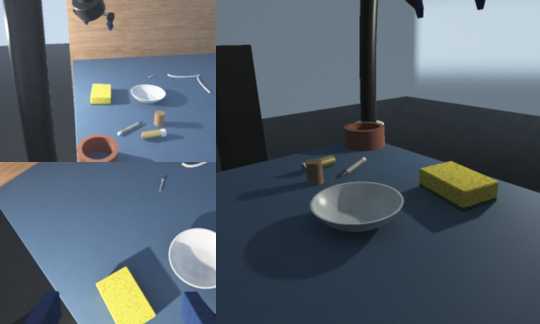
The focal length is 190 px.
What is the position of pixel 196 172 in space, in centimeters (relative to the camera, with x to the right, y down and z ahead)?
(23.9, -18.9, 50.4)

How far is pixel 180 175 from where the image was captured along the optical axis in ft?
1.665

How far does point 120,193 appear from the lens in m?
0.513

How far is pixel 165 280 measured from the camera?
403mm

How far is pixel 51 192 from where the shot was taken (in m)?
0.551

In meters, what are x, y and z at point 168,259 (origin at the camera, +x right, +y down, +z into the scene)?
(0.135, 0.036, 0.421)

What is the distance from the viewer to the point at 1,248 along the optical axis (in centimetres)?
149.1

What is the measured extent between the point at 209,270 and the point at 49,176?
1.628ft

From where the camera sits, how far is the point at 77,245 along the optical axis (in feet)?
1.542

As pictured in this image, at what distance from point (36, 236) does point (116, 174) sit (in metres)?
0.275

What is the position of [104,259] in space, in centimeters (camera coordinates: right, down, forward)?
(-0.7, 3.8, 44.5)

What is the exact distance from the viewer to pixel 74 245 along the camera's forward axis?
0.471 metres

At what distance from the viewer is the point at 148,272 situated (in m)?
0.417

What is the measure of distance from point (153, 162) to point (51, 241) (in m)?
0.354

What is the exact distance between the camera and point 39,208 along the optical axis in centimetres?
53.4
